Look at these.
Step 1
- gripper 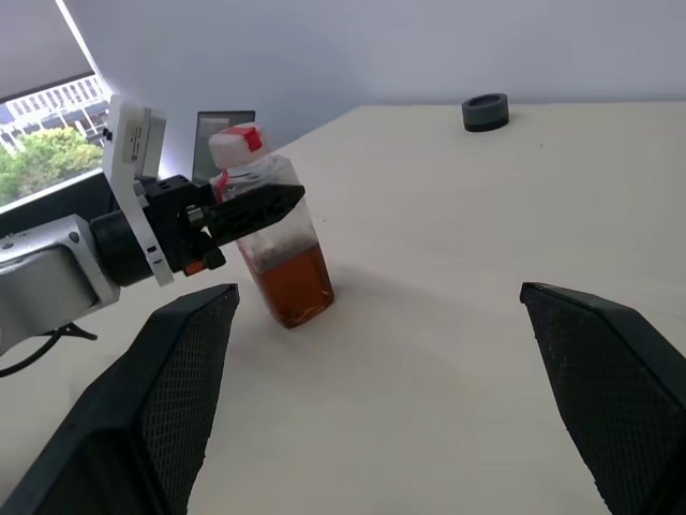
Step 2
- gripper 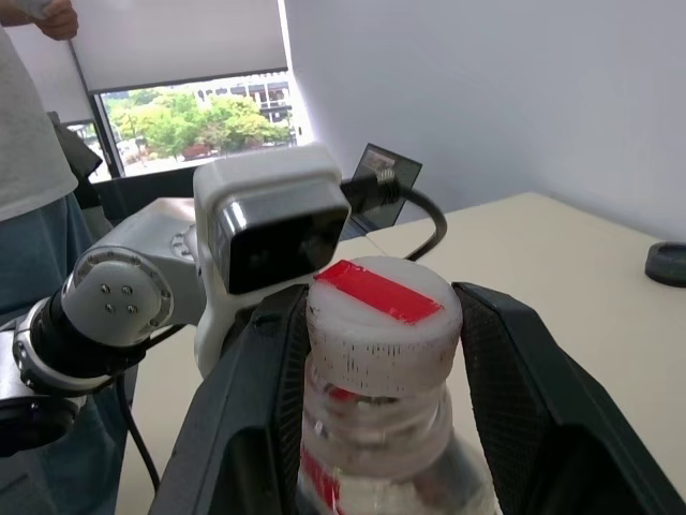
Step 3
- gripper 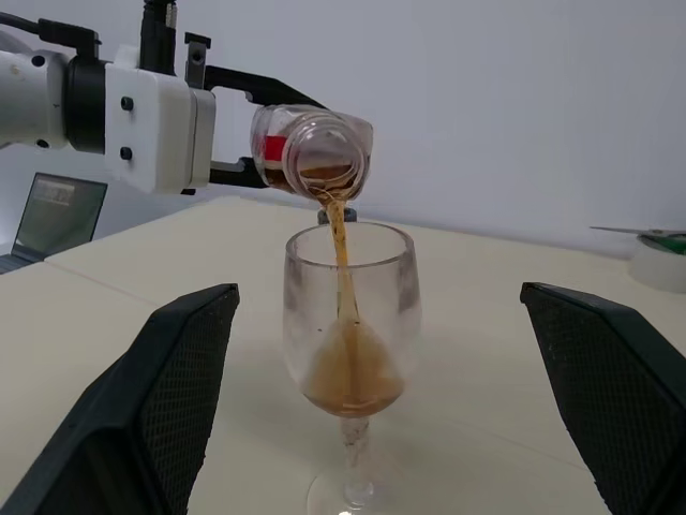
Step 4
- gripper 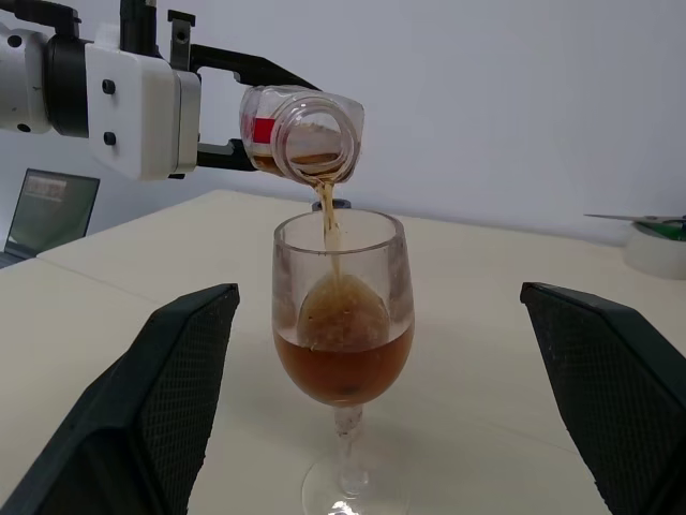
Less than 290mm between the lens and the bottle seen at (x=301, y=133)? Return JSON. {"value": true}
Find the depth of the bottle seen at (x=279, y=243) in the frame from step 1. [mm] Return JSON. {"value_mm": 310}
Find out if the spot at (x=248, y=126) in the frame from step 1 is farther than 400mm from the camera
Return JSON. {"value": false}
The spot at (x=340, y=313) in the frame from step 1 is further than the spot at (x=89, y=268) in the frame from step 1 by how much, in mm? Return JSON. {"value_mm": 117}
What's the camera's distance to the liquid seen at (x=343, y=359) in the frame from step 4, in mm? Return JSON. {"value_mm": 187}
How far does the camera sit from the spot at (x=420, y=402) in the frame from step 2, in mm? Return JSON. {"value_mm": 96}
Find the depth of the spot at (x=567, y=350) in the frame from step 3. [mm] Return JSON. {"value_mm": 83}
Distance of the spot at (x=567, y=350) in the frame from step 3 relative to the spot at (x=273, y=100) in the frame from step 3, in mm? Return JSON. {"value_mm": 194}
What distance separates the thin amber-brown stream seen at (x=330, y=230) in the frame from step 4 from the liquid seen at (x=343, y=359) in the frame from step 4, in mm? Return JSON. {"value_mm": 62}
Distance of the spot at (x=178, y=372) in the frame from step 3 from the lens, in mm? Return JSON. {"value_mm": 67}
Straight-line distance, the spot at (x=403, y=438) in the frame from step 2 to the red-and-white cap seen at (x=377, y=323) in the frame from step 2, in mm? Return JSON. {"value_mm": 33}
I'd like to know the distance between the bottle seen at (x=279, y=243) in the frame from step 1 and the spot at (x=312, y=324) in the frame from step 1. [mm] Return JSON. {"value_mm": 90}
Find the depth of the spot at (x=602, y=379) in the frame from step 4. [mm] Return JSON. {"value_mm": 72}
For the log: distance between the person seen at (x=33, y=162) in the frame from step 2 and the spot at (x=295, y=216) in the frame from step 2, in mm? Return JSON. {"value_mm": 950}
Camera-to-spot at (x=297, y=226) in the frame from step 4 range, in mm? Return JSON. {"value_mm": 202}
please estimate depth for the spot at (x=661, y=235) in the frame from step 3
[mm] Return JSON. {"value_mm": 554}
